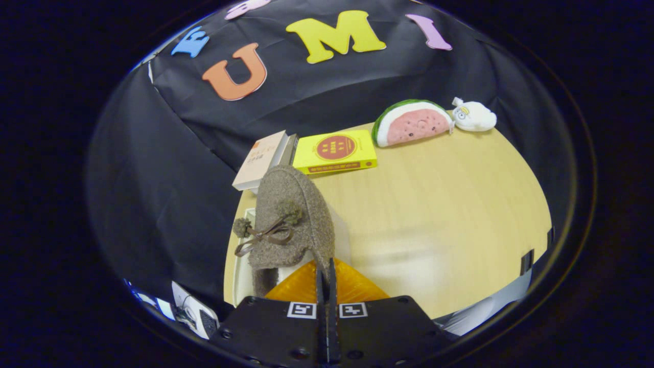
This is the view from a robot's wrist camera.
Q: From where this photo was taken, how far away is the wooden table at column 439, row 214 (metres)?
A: Approx. 0.346 metres
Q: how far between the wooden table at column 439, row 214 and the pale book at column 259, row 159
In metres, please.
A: Approx. 0.597 metres
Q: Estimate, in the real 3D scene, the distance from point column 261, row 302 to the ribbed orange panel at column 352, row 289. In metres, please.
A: Approx. 0.059 metres
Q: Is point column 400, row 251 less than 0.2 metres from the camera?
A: Nope
